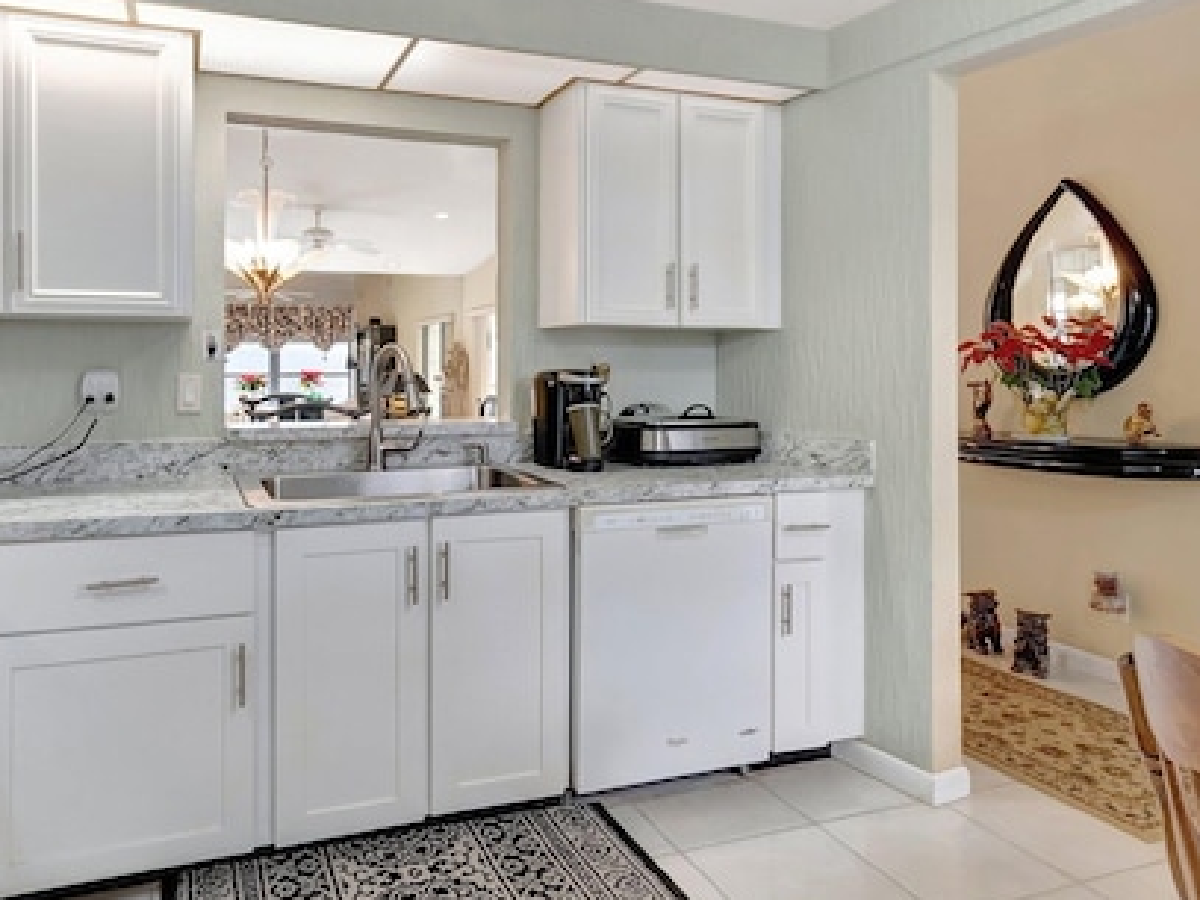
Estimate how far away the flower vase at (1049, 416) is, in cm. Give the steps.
Edge pixels: (1023, 402), (1076, 402)
Physical span ≈ 21.3 cm
Span in pixels = 1076 - 1023 = 53 px
Focal length ≈ 890 px
Depth = focal length · physical span / span in pixels = 890 · 21.3 / 53 = 357.7 cm
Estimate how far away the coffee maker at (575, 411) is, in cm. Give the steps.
Edge pixels: (571, 368), (571, 470)
Physical span ≈ 34.2 cm
Span in pixels = 470 - 368 = 102 px
Depth = focal length · physical span / span in pixels = 890 · 34.2 / 102 = 298.4 cm
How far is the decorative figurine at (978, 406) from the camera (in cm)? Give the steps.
Edge pixels: (979, 380), (983, 439)
Physical span ≈ 26.6 cm
Span in pixels = √((983 - 979)² + (439 - 380)²) = 59 px
Depth = focal length · physical span / span in pixels = 890 · 26.6 / 59 = 401.3 cm
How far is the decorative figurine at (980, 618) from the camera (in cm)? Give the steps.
Edge pixels: (978, 589), (985, 655)
Physical span ≈ 28.8 cm
Span in pixels = √((985 - 978)² + (655 - 589)²) = 66 px
Depth = focal length · physical span / span in pixels = 890 · 28.8 / 66 = 388.4 cm
